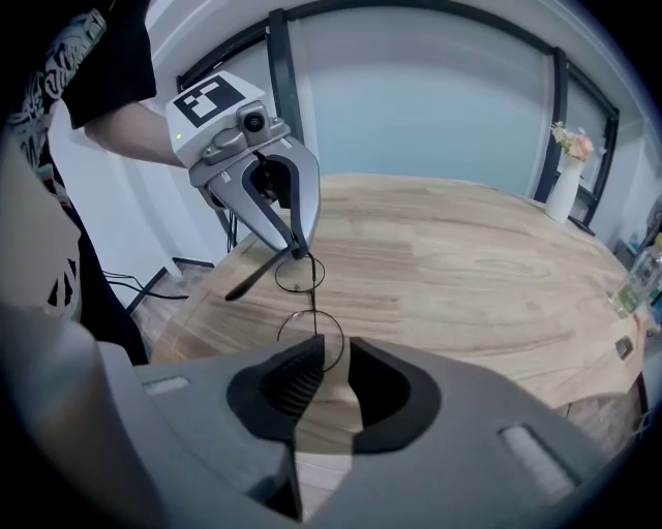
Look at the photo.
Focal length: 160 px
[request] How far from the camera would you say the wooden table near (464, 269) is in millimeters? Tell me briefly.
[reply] About 165 millimeters from the camera.
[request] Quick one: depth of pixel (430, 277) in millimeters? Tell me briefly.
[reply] Roughly 164 millimeters from the viewpoint.
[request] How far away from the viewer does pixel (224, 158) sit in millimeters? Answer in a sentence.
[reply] It's roughly 113 millimeters from the lens.
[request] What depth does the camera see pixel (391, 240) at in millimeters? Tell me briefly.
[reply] Estimated at 225 millimeters.
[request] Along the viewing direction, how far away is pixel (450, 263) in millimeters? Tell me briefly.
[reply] 175 millimeters or so.
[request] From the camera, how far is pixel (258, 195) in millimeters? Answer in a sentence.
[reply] I'd say 119 millimeters.
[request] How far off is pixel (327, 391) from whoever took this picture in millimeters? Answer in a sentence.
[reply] The camera is 95 millimeters from pixel (327, 391).
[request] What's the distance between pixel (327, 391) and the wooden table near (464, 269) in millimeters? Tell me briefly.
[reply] Straight line: 205 millimeters.
